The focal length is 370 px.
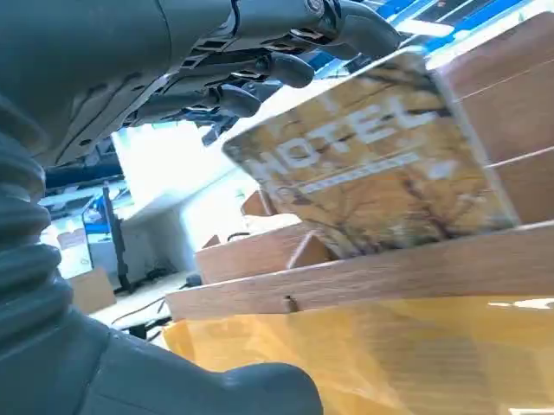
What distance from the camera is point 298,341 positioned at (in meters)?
0.144

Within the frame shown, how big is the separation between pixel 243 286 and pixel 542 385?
0.111m

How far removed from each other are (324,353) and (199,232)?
100.7 centimetres

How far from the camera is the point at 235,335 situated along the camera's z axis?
0.173 meters

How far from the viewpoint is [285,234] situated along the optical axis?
18.3 centimetres

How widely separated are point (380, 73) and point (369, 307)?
7.8 cm

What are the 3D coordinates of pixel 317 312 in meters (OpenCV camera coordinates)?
(0.015, 0.038, 0.135)

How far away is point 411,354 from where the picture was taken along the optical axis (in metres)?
0.111

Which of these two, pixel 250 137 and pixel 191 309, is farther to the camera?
pixel 191 309

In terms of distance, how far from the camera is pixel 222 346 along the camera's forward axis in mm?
182

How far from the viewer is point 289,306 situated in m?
0.143

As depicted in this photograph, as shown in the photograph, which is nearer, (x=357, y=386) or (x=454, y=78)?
(x=357, y=386)

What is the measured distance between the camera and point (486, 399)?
97 millimetres

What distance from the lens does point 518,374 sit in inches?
3.53

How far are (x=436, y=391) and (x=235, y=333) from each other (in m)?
0.094

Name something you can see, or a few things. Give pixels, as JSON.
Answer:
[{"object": "hotel key card", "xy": [374, 160]}]

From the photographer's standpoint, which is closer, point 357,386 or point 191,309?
point 357,386

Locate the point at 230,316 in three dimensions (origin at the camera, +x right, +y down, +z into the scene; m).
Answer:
(-0.021, 0.050, 0.173)
